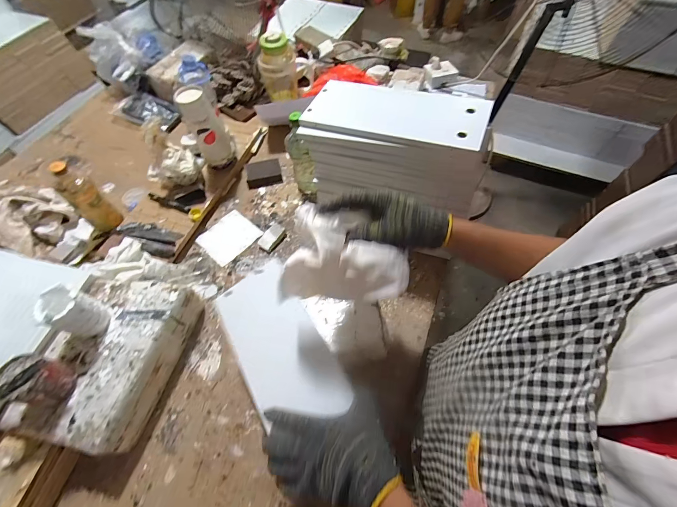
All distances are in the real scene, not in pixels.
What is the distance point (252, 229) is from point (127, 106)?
0.676 meters

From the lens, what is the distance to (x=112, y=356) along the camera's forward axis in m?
0.538

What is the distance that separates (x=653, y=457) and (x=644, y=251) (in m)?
0.123

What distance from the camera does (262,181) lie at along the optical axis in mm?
871

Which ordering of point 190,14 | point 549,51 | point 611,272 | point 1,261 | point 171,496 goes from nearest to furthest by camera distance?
point 611,272
point 171,496
point 1,261
point 190,14
point 549,51

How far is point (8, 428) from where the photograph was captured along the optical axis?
0.499m

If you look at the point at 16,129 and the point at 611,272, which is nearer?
the point at 611,272

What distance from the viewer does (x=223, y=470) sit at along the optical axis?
20.36 inches

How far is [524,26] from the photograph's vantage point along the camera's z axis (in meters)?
1.054

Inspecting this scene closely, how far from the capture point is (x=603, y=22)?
1374 mm

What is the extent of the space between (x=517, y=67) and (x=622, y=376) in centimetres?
131.5

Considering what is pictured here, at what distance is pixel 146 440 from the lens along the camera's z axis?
1.816ft

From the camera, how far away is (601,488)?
0.158 m

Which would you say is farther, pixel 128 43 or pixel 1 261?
pixel 128 43

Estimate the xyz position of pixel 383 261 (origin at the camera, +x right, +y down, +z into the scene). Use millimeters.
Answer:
(54, 10, 379)

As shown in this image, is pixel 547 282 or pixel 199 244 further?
pixel 199 244

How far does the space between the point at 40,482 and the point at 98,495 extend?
8.6 cm

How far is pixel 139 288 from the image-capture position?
611 mm

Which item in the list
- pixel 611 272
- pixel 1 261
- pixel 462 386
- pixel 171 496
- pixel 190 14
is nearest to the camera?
pixel 611 272

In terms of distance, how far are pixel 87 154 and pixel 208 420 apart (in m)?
0.851

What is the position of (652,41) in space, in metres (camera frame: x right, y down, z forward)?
(1.472, -0.998, 1.480)

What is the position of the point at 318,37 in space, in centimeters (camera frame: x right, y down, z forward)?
(-7.4, -81.6, 118.8)

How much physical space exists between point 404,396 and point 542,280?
1.201ft
